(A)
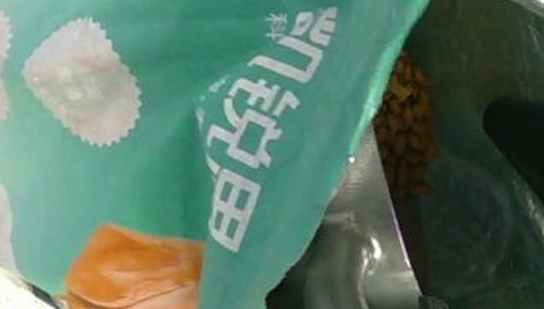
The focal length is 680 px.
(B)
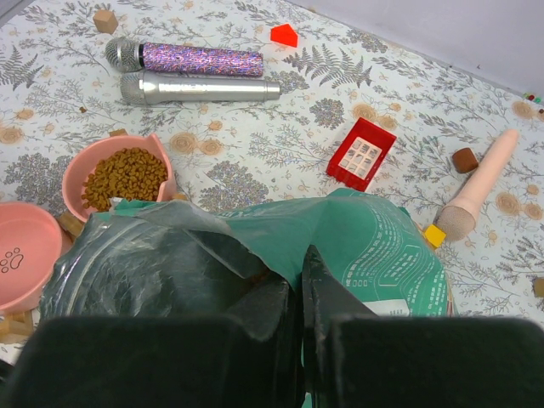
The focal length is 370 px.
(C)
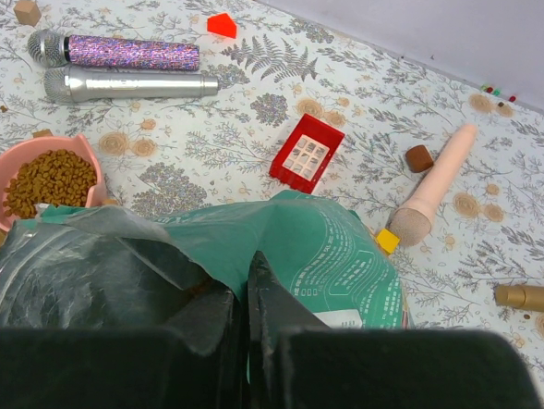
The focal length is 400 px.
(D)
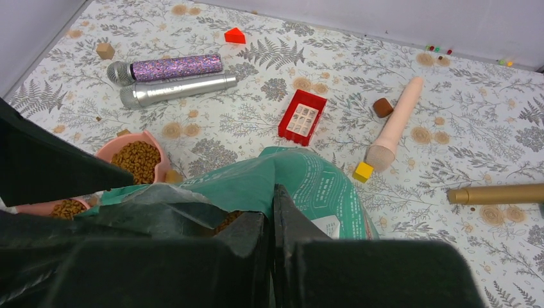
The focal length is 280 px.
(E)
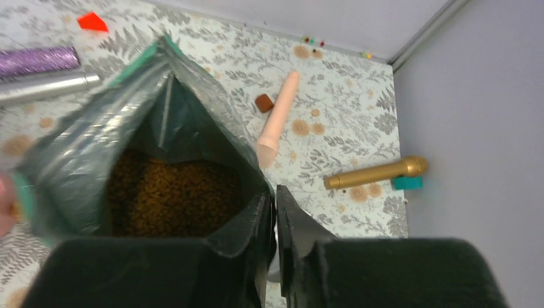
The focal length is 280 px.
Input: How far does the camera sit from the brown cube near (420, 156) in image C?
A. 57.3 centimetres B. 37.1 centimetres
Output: A. 57.3 centimetres
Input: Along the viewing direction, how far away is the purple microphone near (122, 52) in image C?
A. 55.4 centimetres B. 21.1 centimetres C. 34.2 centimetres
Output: A. 55.4 centimetres
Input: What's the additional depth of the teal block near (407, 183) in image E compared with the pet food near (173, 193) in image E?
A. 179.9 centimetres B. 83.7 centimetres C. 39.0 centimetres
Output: C. 39.0 centimetres
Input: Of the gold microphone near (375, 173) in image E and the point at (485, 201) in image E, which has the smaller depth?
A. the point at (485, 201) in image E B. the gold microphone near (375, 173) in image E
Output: A. the point at (485, 201) in image E
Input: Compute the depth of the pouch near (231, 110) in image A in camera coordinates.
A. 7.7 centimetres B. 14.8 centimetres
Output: B. 14.8 centimetres
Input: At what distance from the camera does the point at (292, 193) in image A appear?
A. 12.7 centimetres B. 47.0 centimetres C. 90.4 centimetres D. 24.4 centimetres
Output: A. 12.7 centimetres
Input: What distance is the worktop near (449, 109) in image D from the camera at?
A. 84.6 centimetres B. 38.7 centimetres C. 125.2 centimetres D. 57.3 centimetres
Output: D. 57.3 centimetres
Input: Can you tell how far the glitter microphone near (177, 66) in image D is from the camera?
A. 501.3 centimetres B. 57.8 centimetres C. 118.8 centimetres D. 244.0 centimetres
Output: B. 57.8 centimetres
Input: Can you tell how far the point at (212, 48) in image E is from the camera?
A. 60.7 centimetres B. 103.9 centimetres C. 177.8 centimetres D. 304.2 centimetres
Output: A. 60.7 centimetres
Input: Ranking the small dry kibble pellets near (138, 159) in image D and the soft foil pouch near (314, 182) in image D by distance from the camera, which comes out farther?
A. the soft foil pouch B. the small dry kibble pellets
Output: B. the small dry kibble pellets
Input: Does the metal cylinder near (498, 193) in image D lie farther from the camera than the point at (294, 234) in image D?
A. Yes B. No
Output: A. Yes
